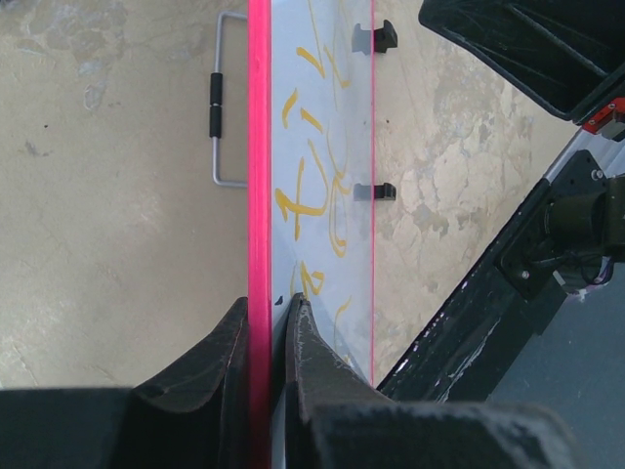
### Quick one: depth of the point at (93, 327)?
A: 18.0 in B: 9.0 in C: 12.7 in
C: 12.7 in

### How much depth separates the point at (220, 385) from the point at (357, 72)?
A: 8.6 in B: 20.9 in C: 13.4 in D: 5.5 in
A: 8.6 in

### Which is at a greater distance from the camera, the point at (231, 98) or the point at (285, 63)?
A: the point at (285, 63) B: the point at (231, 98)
B: the point at (231, 98)

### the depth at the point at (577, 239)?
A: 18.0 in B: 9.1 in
A: 18.0 in

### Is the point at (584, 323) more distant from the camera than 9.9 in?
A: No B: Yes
B: Yes

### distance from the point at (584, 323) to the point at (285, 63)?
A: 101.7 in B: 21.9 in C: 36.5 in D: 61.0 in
B: 21.9 in

